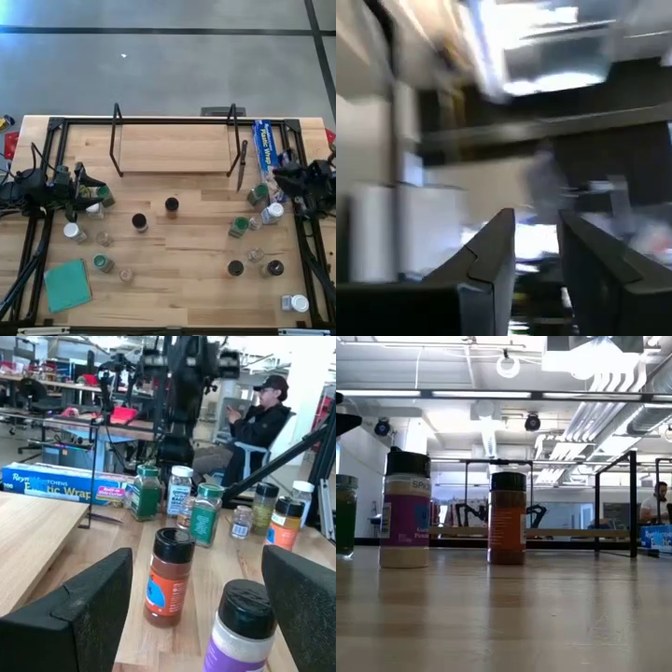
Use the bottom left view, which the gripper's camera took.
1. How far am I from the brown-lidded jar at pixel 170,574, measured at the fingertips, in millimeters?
about 213 millimeters
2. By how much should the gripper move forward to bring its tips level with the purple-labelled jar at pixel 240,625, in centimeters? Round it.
about 7 centimeters
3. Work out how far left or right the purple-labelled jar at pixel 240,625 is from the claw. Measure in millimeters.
right by 41 millimeters
